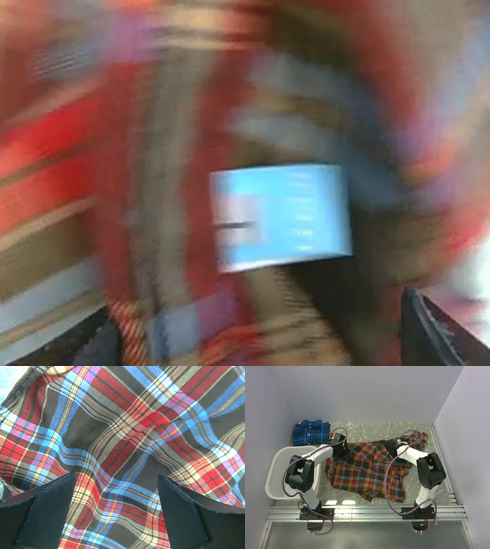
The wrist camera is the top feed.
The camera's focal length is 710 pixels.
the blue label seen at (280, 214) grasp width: 3 cm.
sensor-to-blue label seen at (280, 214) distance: 16 cm.
